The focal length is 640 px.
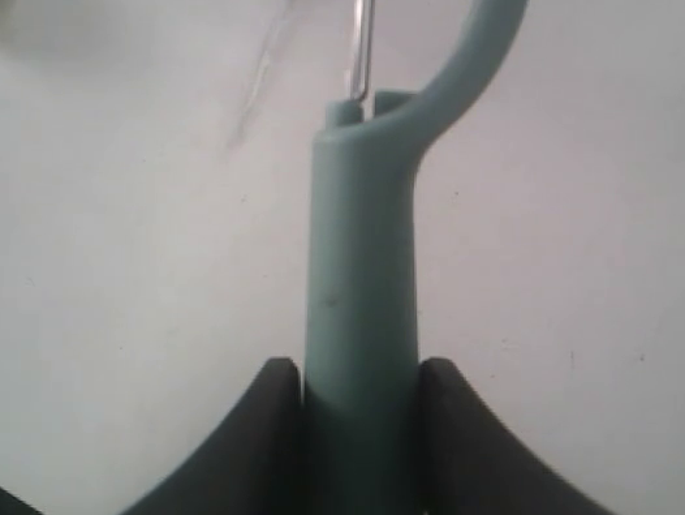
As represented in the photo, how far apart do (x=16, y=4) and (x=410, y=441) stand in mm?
337

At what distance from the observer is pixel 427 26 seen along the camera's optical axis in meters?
0.28

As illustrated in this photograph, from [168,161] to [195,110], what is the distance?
0.03m

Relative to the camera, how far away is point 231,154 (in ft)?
1.00

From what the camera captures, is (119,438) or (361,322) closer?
(361,322)

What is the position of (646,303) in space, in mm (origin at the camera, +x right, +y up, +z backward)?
(120, -18, -253)

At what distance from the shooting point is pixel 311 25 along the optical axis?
292 millimetres

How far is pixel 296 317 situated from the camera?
0.970 ft

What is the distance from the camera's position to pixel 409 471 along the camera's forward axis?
10.9cm

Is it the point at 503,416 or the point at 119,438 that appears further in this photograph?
the point at 119,438

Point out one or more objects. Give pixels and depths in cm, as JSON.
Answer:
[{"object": "pale blue-grey handle", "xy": [361, 253], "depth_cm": 10.6}]

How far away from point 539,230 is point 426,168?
0.179 feet

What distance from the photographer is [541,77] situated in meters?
0.27

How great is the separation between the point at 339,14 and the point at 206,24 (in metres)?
0.07

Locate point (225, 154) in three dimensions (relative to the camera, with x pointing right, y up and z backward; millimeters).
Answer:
(-55, 49, -306)

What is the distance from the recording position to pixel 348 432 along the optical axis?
107 millimetres

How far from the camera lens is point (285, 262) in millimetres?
297

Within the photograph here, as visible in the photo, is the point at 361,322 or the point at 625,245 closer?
the point at 361,322
